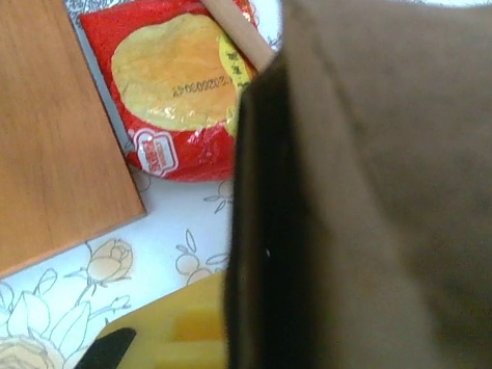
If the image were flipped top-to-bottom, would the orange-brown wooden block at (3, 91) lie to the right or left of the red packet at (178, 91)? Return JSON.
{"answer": "left"}
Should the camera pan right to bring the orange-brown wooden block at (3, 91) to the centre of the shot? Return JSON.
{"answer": "no"}
